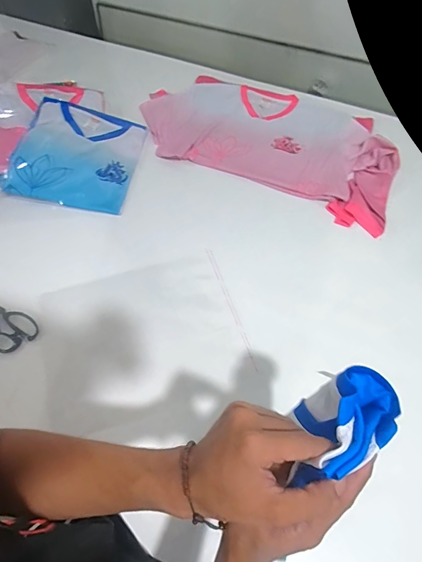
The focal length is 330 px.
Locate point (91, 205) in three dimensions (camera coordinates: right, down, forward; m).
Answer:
(-0.285, -0.179, 0.794)

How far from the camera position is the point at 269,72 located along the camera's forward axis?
1.432 metres

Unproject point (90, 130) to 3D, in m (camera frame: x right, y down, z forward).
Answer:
(-0.310, -0.387, 0.858)

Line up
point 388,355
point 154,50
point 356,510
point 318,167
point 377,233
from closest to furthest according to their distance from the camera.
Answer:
point 356,510
point 388,355
point 377,233
point 318,167
point 154,50

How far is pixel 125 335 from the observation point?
0.643 metres

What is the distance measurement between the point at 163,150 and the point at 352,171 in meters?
0.493

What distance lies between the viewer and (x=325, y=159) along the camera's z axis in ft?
2.888

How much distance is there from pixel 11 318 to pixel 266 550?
1.937 feet

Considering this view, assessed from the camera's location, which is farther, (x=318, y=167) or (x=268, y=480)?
(x=318, y=167)

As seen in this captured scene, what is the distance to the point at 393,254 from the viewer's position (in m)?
0.759

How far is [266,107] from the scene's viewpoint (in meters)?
0.973

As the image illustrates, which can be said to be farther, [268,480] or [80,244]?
[80,244]

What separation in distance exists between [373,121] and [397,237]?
429mm

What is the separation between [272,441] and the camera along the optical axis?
9.86 inches

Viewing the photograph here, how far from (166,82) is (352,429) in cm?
133.7

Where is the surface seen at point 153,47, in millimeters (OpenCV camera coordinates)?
(-226, -913, 1302)

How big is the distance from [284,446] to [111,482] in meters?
0.163

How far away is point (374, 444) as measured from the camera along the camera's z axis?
0.907 ft

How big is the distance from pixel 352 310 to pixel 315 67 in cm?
115.4

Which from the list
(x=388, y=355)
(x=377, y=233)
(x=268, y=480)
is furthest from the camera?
(x=377, y=233)

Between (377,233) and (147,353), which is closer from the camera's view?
(147,353)

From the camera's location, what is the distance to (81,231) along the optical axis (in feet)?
2.557

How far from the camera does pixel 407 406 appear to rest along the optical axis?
0.635 meters
